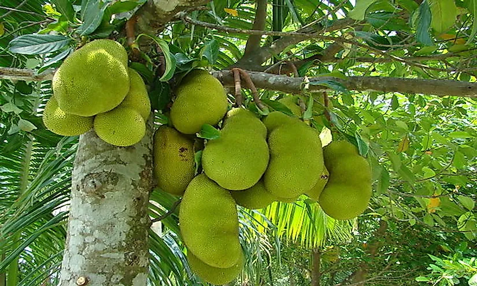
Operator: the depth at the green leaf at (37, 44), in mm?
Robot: ~2719 mm
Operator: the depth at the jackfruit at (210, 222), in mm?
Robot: ~2778 mm
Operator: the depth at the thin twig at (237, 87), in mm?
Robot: ~3077 mm
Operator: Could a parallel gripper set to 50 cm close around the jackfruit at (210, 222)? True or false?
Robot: True
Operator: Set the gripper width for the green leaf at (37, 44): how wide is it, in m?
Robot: ~0.08 m
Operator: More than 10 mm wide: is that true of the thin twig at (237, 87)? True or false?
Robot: True
